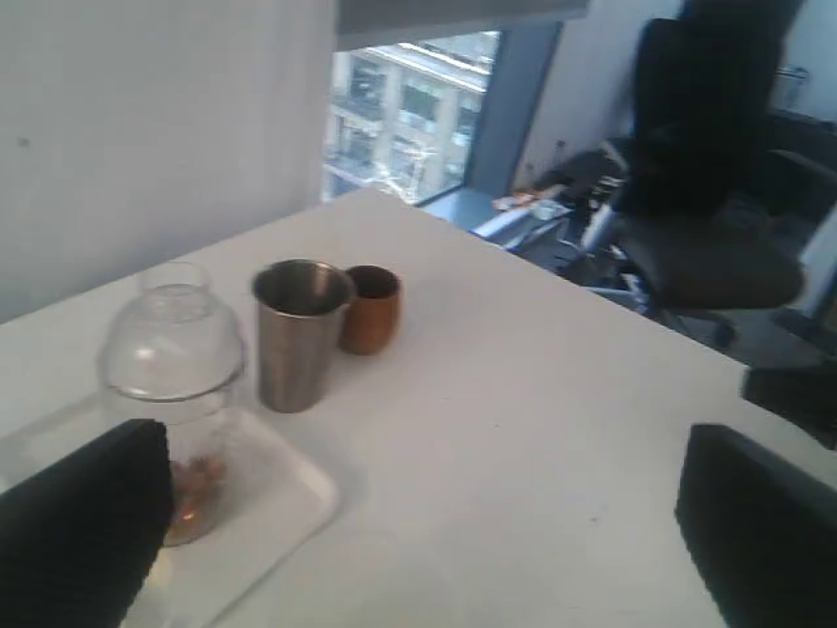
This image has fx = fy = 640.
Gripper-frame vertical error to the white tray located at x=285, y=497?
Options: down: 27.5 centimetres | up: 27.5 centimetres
down: 27.5 centimetres
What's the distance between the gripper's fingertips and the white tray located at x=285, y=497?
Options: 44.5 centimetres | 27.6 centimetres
44.5 centimetres
